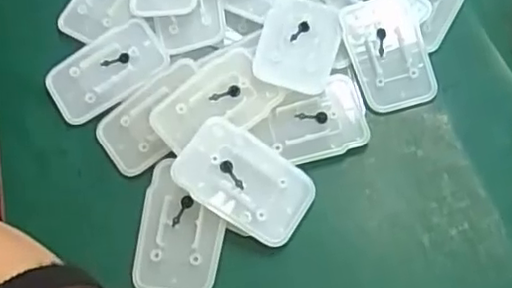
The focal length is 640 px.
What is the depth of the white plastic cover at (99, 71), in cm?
37.8
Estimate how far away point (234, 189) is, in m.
0.332
